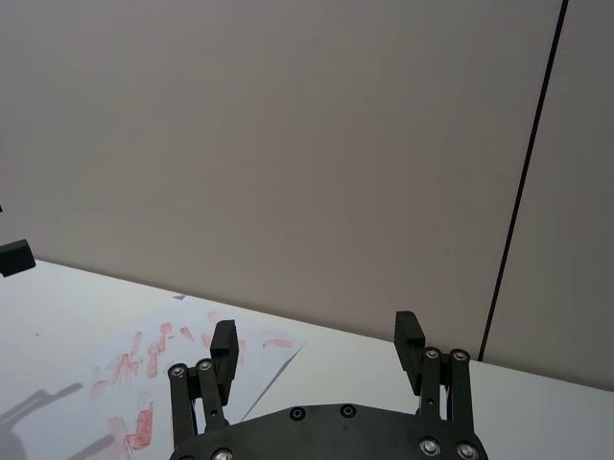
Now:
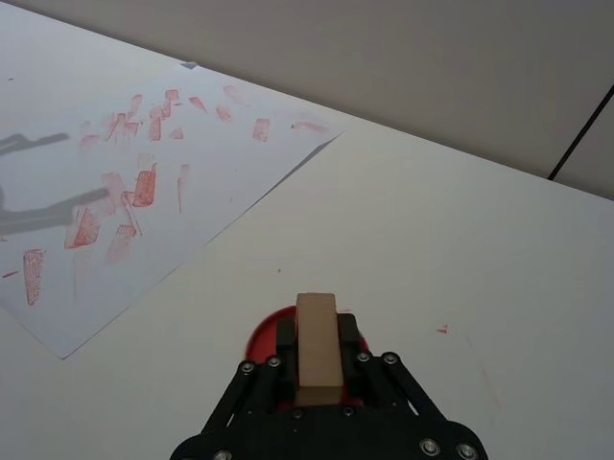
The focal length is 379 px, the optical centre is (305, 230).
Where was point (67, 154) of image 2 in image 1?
[80, 404]
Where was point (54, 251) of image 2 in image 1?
out of view
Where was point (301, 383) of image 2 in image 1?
out of view
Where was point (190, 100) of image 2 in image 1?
[181, 331]
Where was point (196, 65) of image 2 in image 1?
[185, 296]
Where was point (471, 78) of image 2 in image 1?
[394, 293]
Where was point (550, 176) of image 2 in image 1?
[479, 358]
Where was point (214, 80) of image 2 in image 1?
[200, 308]
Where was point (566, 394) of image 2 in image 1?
out of view
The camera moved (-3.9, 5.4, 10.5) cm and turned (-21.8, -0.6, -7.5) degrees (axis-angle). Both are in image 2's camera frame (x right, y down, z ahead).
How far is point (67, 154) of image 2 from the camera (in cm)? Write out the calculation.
In image 1: (80, 404)
Lens distortion: small
With the camera's turn undone = (80, 404) rotated by (21.8, 0.6, 7.5) degrees = (92, 222)
Parallax in y = 222 - 154 = 68 px
Pixels from centre = 222 - 230 = -8 px
Depth = (focal length * move down - pixels from centre * move ahead) / parallax = (379 * 5.4 - (-8) * 10.5) / 68 = (2046.6 - (-84)) / 68 = 2130.6 / 68 = 31.3 cm
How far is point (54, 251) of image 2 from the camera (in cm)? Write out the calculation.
In image 1: out of view, so can't triangulate
Estimated depth ~ 23.7 cm
